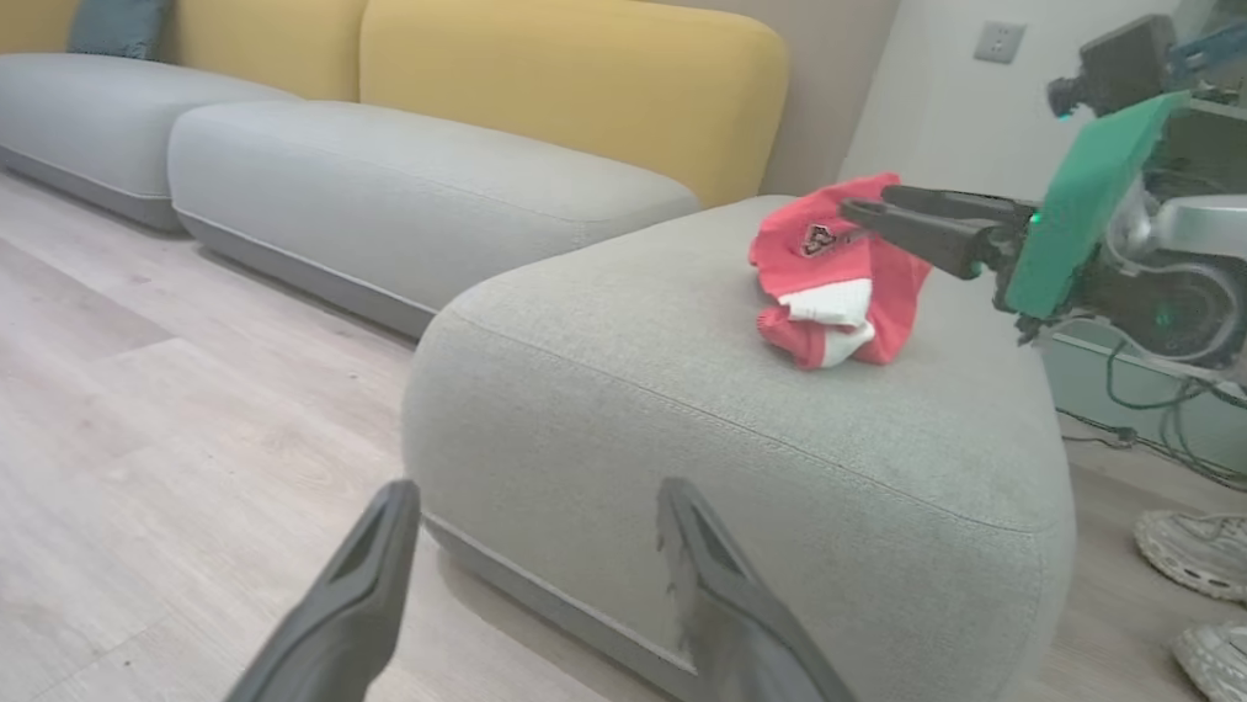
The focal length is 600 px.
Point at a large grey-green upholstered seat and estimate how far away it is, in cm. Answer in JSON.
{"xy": [697, 408], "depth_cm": 47.3}
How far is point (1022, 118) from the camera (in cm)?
139.9
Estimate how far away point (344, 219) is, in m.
1.20
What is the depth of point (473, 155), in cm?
122.2
